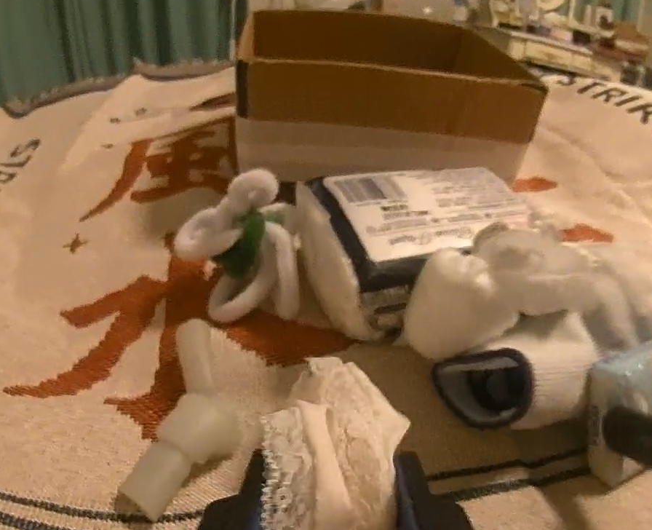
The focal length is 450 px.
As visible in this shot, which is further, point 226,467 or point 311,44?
point 311,44

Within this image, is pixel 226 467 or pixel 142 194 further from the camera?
pixel 142 194

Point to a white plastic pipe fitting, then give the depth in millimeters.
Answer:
(184, 430), 151 millimeters

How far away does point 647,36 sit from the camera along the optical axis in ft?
6.276

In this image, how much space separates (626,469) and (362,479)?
0.406 ft

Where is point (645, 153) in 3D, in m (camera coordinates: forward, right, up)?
(0.351, 0.308, 0.126)

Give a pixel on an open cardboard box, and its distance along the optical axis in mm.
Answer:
[388, 88], 261 mm

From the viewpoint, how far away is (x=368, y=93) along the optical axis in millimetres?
263

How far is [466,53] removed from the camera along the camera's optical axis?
402mm

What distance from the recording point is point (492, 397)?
155mm

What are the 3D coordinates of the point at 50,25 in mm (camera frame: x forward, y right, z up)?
(1575, -1239, 1178)

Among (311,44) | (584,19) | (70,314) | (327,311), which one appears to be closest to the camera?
(327,311)

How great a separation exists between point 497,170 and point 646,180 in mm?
169

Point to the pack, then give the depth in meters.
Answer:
[646,372], 0.139 meters

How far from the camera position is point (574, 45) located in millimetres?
1755

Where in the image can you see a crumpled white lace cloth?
(337, 437)

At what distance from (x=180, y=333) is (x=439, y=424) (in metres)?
0.117

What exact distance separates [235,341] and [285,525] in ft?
0.411

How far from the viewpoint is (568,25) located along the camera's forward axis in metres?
1.836

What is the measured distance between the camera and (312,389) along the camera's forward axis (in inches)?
4.64

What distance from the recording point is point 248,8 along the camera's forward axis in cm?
187.5
